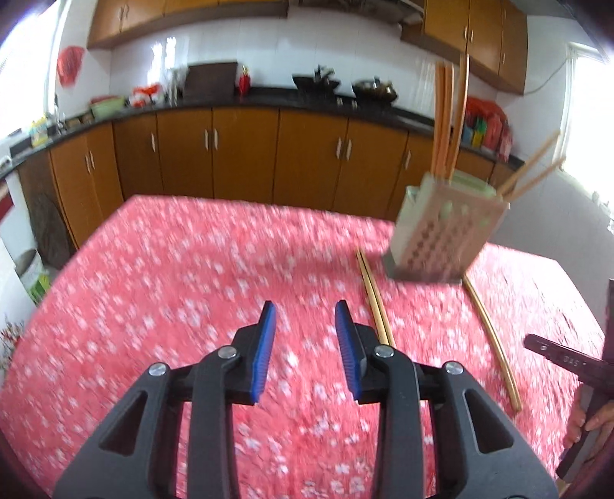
What distance is there between the red floral tablecloth at (192,276) and the perforated beige utensil holder at (441,234)? Tell me briefly. Answer: Straight line: 292 mm.
Tell me how far into the scene the red floral tablecloth at (192,276) sits, measured from the camera. Tell me briefly. Answer: Roughly 246 mm from the viewpoint.
Measure the straight-line distance from the spot at (387,336) to the single chopstick at (491,338). Tell me briefly. Answer: Estimated: 160 mm.
Is the perforated beige utensil holder at (441,234) farther from the camera than the spot at (193,142), or is it the other way around? Tell me briefly. Answer: The spot at (193,142), I'd say.
If you measured from the camera, how much farther would the spot at (202,127) be than the single chopstick at (491,338)? Tell me briefly. Answer: My estimate is 893 mm.
For the log: distance between the spot at (465,125) and the spot at (202,127)? Tell me briefly. Answer: 2022 mm
